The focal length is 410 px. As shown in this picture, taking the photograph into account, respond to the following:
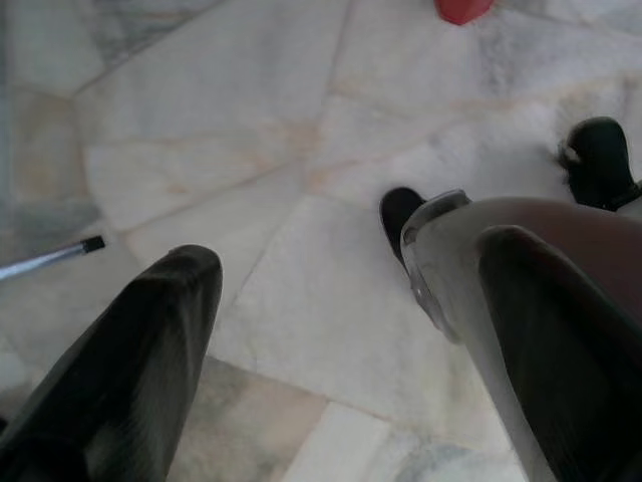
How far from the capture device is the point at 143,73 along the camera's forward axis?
607 mm

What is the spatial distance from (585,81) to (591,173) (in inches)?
5.13

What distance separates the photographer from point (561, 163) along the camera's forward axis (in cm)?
57.1

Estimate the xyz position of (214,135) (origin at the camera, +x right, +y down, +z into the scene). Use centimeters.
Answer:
(-16.8, -16.1, 60.9)

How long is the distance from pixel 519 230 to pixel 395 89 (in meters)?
0.53

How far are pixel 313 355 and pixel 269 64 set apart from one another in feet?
1.45

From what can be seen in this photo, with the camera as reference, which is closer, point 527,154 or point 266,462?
point 527,154

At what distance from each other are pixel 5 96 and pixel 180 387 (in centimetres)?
78.8

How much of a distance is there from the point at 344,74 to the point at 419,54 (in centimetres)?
10.8

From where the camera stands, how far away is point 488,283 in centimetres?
9.8

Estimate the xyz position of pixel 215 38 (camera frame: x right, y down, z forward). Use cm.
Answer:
(-16.1, -29.6, 58.7)

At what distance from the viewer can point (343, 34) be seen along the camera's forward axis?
1.868ft

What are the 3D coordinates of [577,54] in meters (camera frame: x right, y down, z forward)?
(0.340, -0.255, 0.549)

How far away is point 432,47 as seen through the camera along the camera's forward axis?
563mm

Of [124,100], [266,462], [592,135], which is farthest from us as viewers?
[266,462]

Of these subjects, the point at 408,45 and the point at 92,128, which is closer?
the point at 408,45

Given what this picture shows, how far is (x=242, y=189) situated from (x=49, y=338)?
0.44 m

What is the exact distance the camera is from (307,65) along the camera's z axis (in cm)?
58.0

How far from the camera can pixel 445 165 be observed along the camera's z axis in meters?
0.58

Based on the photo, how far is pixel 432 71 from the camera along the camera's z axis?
568mm

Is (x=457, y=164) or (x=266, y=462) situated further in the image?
(x=266, y=462)

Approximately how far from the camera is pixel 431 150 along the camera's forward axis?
583mm

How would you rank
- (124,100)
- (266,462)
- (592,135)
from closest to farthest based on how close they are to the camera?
(592,135) < (124,100) < (266,462)
